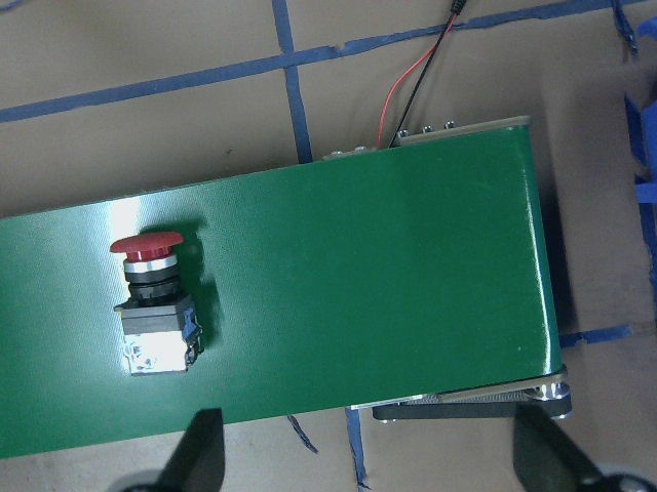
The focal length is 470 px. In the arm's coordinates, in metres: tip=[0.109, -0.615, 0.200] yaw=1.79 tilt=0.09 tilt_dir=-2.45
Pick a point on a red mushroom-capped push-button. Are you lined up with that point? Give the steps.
Red mushroom-capped push-button: at (147, 246)
Spot straight below the gripper: (360, 339)
Gap right in the image ≈ -0.120 m
Gap up in the image ≈ 0.059 m
Image right, in the arm's axes = (cos(yaw), sin(yaw)) = (cos(1.79), sin(1.79)) = (-0.217, 0.976)
Image up, in the arm's axes = (-sin(yaw), cos(yaw)) = (-0.976, -0.217)
Move = gap right · image right + gap up · image up = -0.120 · (-0.217, 0.976) + 0.059 · (-0.976, -0.217) = (-0.032, -0.130) m
Target = tip + move = (0.109, -0.615) + (-0.032, -0.130) = (0.077, -0.745) m
Length of the move = √((-0.032)² + (-0.130)²) = 0.134 m
Lined up (within 0.02 m)? 0.134 ≥ 0.02, so no
